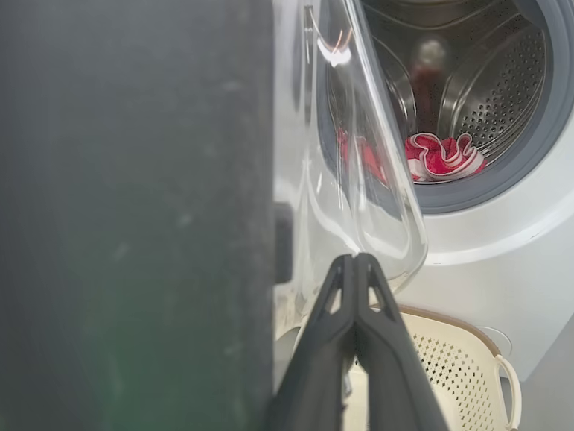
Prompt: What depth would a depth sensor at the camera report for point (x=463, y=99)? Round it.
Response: 25 inches

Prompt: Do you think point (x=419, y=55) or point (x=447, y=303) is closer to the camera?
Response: point (x=447, y=303)

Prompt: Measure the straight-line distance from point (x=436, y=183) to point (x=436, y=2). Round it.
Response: 12 inches

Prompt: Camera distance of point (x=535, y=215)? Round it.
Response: 17 inches

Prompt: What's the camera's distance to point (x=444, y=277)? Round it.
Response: 20 inches

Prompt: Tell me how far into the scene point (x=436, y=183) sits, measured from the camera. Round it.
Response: 20 inches

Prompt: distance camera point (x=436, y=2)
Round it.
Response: 22 inches

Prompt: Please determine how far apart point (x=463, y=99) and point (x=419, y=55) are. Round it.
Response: 5 inches

